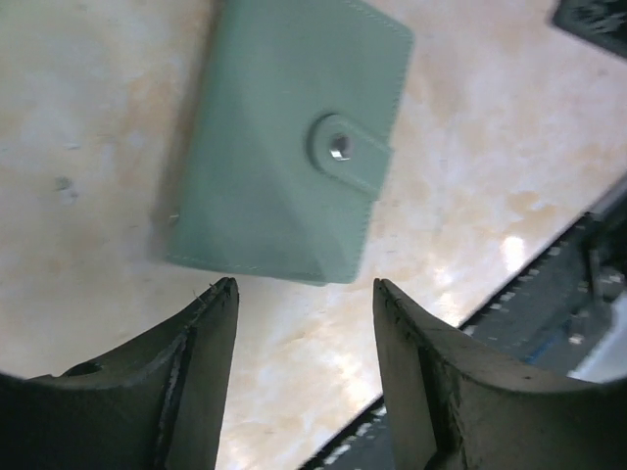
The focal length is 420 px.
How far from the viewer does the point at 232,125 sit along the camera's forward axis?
13.9cm

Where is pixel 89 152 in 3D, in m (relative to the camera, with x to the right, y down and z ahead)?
(-0.071, -0.026, 0.133)

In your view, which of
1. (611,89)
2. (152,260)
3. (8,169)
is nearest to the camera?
(8,169)

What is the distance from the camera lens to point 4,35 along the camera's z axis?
0.380 ft

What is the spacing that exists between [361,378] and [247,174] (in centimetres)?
12.9

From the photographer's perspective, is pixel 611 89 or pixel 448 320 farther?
pixel 611 89

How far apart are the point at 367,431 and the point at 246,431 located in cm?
7.3

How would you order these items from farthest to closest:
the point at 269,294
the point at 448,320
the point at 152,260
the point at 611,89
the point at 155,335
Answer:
the point at 611,89, the point at 448,320, the point at 269,294, the point at 152,260, the point at 155,335

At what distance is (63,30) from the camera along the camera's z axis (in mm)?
123

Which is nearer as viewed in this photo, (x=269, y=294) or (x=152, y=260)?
(x=152, y=260)

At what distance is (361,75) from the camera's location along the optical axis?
0.16m

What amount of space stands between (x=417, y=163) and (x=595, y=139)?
0.547 ft

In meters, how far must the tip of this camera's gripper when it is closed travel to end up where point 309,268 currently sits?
0.02

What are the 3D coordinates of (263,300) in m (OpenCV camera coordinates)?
(-0.021, 0.027, 0.178)

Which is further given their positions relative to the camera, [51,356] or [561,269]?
[561,269]

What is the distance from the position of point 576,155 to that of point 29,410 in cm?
32.4

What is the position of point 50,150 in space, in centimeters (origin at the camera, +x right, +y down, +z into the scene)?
(-8.1, -2.6, 12.7)

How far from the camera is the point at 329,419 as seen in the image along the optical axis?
21.2cm

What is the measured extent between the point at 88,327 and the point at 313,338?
95mm

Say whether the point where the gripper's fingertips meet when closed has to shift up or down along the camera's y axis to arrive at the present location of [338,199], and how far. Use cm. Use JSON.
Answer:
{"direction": "up", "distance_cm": 3.3}

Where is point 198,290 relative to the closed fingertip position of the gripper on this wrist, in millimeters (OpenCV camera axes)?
(-41, 2, 12)

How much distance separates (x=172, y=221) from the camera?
151 millimetres

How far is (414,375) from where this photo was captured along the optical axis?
94 millimetres

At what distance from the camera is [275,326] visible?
0.18 metres

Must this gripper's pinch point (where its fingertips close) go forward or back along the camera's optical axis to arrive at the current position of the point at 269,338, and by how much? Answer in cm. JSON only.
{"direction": "forward", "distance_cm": 3.4}

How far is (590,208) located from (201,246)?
29.0 cm

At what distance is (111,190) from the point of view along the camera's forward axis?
5.44 inches
